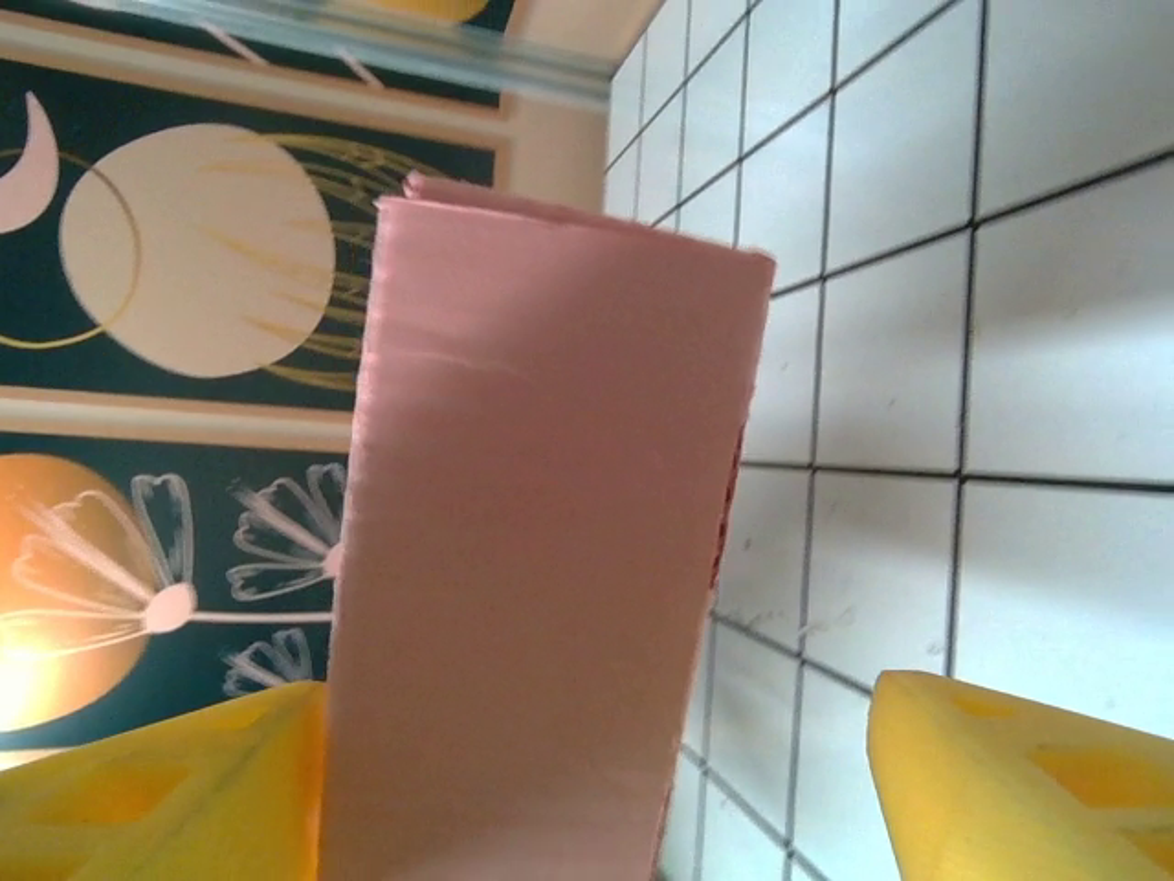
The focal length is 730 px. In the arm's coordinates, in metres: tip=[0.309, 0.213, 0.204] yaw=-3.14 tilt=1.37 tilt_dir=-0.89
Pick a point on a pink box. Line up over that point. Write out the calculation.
Pink box: at (560, 358)
Spot straight below the gripper: (602, 715)
Offset right in the picture ≈ 0.028 m (measured parallel to the ground, though from here the point appears left of the landing spot)
Offset up in the picture ≈ 0.035 m
Picture right, in the arm's axes = (cos(yaw), sin(yaw)) = (cos(-3.14), sin(-3.14)) = (-1.000, -0.002)
Picture up, in the arm's axes = (-sin(yaw), cos(yaw)) = (0.002, -1.000)
Move = offset right × picture right + offset up × picture up = 0.028 × (-1.000, -0.002) + 0.035 × (0.002, -1.000) = (-0.028, -0.035) m
Target = tip + move = (0.309, 0.213) + (-0.028, -0.035) = (0.281, 0.178) m
Distance to move = √((-0.028)² + (-0.035)²) = 0.045 m
Lined up to begin with (within 0.02 m)? 0.045 ≥ 0.02, so no
